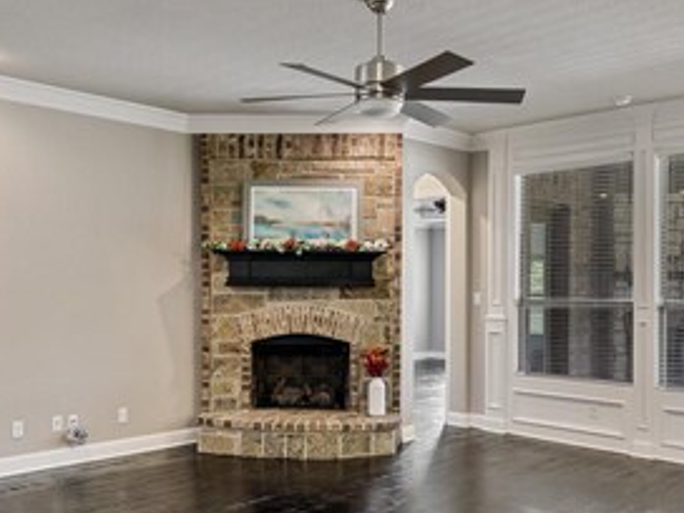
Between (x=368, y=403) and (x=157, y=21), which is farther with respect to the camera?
(x=368, y=403)

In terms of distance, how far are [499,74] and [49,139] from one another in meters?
3.50

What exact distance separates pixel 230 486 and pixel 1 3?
11.1 feet

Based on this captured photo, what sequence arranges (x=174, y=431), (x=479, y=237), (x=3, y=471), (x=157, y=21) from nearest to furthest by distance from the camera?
(x=157, y=21), (x=3, y=471), (x=174, y=431), (x=479, y=237)

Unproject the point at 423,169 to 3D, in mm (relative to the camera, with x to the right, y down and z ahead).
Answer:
(805, -839, 7227)

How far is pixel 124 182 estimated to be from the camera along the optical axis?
20.3ft

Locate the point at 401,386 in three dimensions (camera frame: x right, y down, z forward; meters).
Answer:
(0.54, 1.21, 6.61)

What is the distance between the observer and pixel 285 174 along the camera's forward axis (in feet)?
21.7

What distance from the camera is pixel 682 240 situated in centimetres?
613

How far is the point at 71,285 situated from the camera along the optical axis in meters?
5.81

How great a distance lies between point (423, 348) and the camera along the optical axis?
14791 mm

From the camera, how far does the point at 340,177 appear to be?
263 inches

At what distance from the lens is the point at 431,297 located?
15152 mm

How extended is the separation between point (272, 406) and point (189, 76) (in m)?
3.07

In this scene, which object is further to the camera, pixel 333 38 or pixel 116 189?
pixel 116 189

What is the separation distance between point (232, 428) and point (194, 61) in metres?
3.00

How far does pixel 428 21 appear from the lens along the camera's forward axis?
13.8ft

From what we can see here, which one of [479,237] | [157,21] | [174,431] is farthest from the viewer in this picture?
[479,237]

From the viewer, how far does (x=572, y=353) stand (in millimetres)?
6763

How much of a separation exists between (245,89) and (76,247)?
187 centimetres

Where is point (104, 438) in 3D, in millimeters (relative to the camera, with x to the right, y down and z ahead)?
(-2001, 1542, 5920)

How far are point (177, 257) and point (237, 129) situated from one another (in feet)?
4.21

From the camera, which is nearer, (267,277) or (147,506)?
(147,506)
